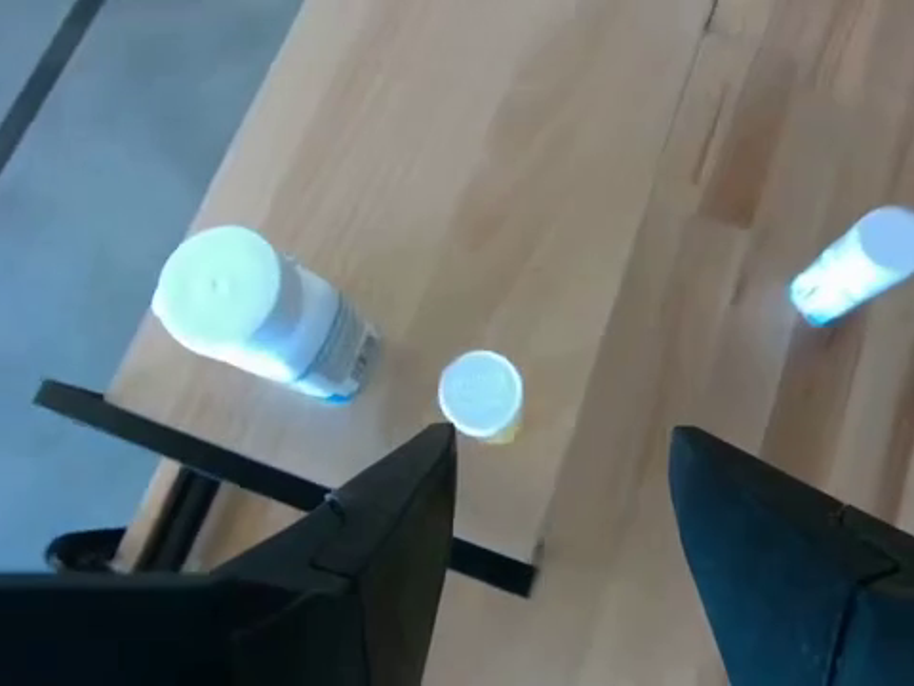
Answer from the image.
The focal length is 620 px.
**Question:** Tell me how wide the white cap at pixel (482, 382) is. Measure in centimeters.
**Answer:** ~2.6 cm

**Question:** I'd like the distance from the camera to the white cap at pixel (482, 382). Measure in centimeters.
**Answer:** ~19.2 cm

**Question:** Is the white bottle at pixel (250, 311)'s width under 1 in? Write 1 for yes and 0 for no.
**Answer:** 0

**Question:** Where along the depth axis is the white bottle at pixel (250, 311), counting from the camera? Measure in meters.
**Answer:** ~0.179 m

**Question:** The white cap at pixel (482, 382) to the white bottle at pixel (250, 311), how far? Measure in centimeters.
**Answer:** ~7.1 cm

